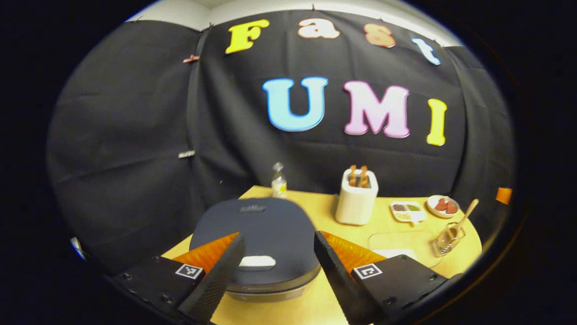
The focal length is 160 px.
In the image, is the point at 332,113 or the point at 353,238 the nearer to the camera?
the point at 353,238

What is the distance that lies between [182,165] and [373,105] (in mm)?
1120

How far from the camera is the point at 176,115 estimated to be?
2.361 ft

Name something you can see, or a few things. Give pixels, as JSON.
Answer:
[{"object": "rice cooker", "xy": [260, 224]}, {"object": "white button", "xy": [257, 262]}]

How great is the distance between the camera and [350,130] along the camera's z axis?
0.699 metres

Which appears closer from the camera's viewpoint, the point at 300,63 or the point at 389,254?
the point at 389,254

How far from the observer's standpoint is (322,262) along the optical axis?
10.6 cm

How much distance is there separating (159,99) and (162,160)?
395 mm

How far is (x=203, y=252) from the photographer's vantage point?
9.2cm

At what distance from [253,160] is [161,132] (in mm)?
568

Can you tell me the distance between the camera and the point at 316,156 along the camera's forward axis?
30.13 inches

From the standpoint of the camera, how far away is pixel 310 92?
70.7 cm

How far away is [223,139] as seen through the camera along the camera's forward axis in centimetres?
84.9

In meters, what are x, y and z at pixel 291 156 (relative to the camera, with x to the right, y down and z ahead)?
(0.017, -0.036, 0.800)

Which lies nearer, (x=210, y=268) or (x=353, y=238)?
(x=210, y=268)

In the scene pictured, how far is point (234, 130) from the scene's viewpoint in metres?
0.807

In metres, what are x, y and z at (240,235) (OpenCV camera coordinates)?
(-0.048, 0.084, 0.137)

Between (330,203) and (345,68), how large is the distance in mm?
765
